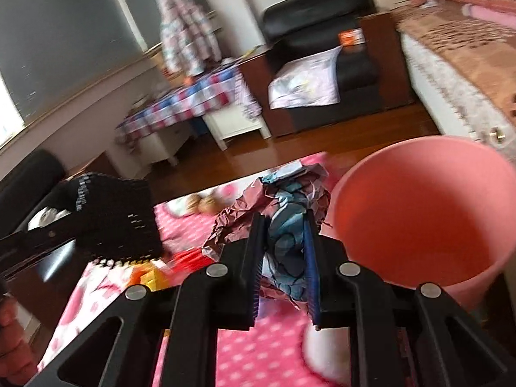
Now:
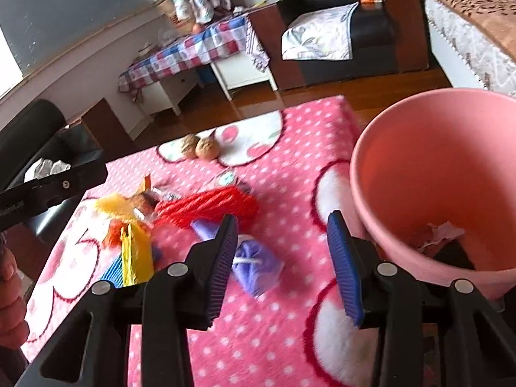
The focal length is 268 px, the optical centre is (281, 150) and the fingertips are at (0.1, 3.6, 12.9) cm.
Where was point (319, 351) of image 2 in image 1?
[311, 356]
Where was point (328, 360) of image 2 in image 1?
[318, 362]
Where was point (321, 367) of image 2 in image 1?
[313, 367]
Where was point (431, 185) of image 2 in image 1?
[408, 221]
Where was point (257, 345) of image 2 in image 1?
[263, 357]
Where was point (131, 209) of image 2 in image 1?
[149, 258]
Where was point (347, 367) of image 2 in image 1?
[333, 365]
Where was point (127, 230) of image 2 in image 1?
[148, 276]
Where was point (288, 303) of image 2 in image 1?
[285, 323]
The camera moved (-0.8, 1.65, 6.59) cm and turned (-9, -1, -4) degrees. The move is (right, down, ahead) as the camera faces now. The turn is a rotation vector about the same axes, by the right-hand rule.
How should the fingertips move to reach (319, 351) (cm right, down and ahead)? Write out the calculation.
Match in image 1: (311, 356)
Lens distortion: too large to triangulate
Depth by eye ≈ 13.8 cm
Right of the camera ≈ 2.5 cm
Down from the camera ≈ 13.1 cm
Offset = (right, down, depth) - fingertips = (2.5, 13.1, 13.8) - (0.1, 3.6, 12.9) = (2.4, 9.5, 0.9) cm
If I closed now, would that point be between the fingertips? no
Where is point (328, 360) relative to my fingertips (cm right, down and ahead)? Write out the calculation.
Match in image 1: (318, 362)
Lens distortion: too large to triangulate
Depth by eye ≈ 12.9 cm
Right of the camera ≈ 3.0 cm
Down from the camera ≈ 13.3 cm
Offset = (right, down, depth) - fingertips = (3.0, 13.3, 12.9) - (0.1, 3.6, 12.9) = (2.9, 9.7, 0.0) cm
If I closed now, would that point be between the fingertips? no
